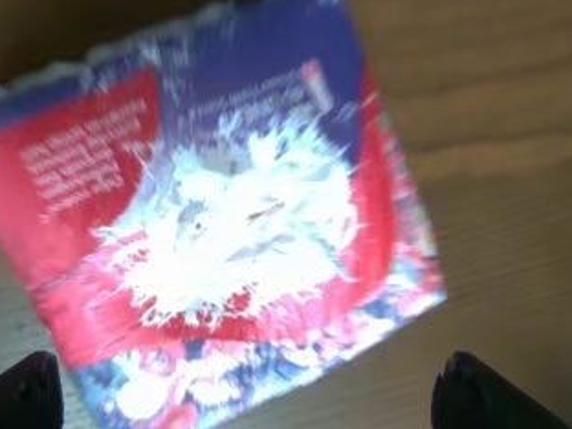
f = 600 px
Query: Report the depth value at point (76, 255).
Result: approximately 17.0 cm
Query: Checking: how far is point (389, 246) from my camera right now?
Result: approximately 20.2 cm
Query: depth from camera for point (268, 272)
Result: approximately 18.7 cm
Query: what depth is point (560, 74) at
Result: approximately 28.5 cm
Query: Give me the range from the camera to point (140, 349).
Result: approximately 18.2 cm
